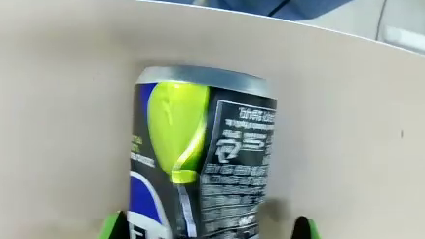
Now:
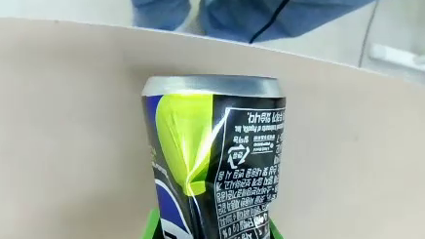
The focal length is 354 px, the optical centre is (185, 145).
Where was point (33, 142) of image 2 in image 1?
[10, 142]
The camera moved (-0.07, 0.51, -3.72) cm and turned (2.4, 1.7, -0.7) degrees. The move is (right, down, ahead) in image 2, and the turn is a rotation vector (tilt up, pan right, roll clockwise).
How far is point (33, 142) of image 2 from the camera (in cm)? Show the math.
In image 1: (10, 142)
Lens distortion: too large to triangulate
Depth by eye ≈ 18.3 cm
